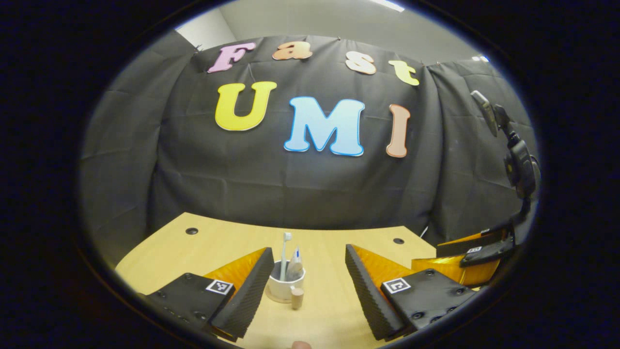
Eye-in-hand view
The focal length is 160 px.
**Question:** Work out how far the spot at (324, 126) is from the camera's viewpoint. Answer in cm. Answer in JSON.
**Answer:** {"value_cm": 74.6}

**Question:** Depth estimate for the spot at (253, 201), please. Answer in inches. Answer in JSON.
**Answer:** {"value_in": 30.2}

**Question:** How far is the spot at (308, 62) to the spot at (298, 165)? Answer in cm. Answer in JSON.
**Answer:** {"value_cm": 73.6}

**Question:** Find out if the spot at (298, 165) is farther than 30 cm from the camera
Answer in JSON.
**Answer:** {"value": true}

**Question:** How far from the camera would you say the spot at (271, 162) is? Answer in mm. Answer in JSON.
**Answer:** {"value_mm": 753}

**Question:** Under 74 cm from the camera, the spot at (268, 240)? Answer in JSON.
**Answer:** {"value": true}

